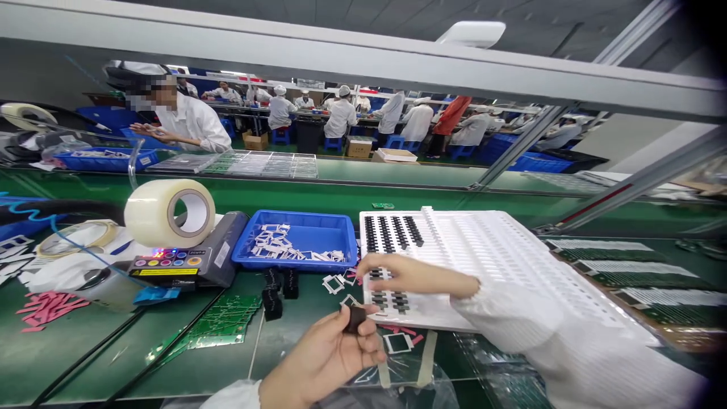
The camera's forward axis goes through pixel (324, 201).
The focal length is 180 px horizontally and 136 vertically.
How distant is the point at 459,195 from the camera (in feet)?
3.063

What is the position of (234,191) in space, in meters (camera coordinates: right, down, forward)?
(-0.685, -0.104, 1.350)

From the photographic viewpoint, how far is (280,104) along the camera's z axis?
2.864 meters

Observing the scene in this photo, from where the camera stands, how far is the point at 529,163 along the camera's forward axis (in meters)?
2.463

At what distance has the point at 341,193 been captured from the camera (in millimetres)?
1298

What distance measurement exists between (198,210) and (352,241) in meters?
0.313

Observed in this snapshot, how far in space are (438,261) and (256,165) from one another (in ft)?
2.909

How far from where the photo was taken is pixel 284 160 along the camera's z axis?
0.992 metres

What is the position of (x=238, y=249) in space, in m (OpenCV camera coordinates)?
(-0.177, 0.130, 0.365)

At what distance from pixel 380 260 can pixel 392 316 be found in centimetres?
14.1

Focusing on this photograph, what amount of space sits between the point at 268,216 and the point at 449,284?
1.383 ft

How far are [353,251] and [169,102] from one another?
50.60 inches

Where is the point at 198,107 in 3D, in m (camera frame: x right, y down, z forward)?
(-0.685, -0.682, 0.962)

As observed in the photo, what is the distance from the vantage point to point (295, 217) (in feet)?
1.617

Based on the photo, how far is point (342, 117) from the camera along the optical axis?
298.6 centimetres

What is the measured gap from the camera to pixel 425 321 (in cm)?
28.2

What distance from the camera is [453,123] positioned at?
3305 millimetres
